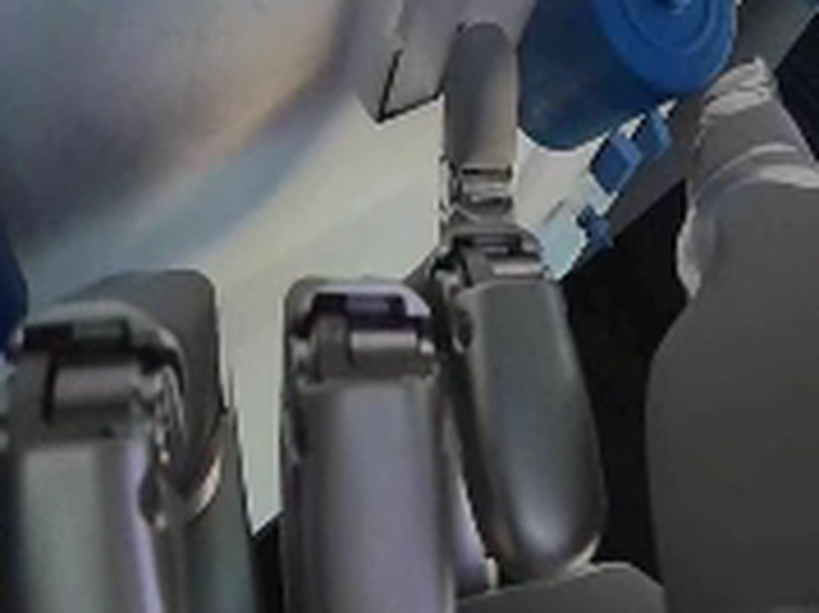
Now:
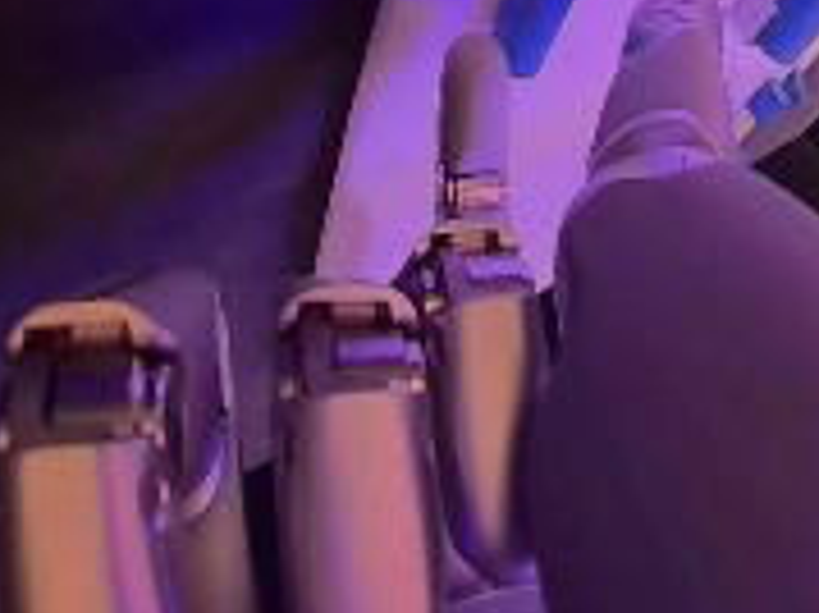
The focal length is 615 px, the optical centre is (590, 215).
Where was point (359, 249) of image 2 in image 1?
hidden
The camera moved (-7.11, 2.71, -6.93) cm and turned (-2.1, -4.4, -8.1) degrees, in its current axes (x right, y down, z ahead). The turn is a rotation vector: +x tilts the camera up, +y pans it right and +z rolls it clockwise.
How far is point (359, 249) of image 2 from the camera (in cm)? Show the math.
In image 1: hidden, so can't triangulate
Depth by eye ≈ 19.4 cm
